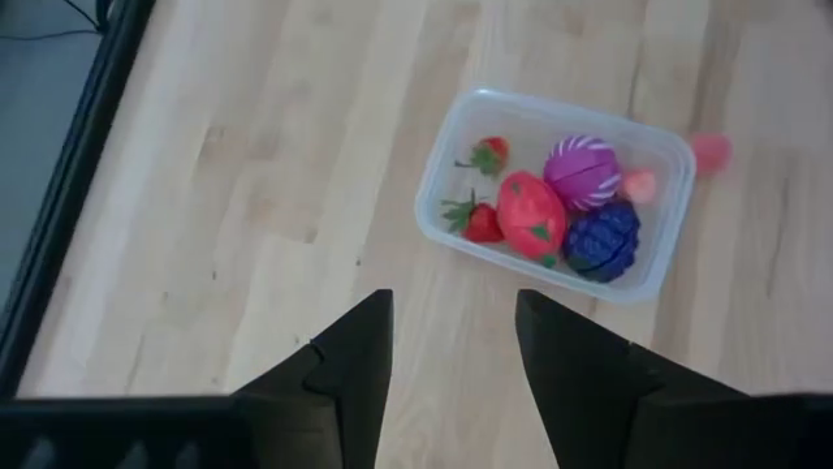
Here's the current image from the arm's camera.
Question: Estimate the distance between the camera and the larger red fruit at (530, 207). Answer in a sentence.
Answer: The depth is 11.5 in.

Question: The striped purple-pink ball and the small red strawberry at (490, 151): which one is nearer to the camera? Answer in a sentence.
Answer: The striped purple-pink ball is closest.

Question: The striped purple-pink ball width? Tell me briefly.
Answer: roughly 1.9 in

Question: How wide is the larger red fruit at (530, 207), so I know how far to open the claw? Tell me briefly.
Answer: roughly 2.0 in

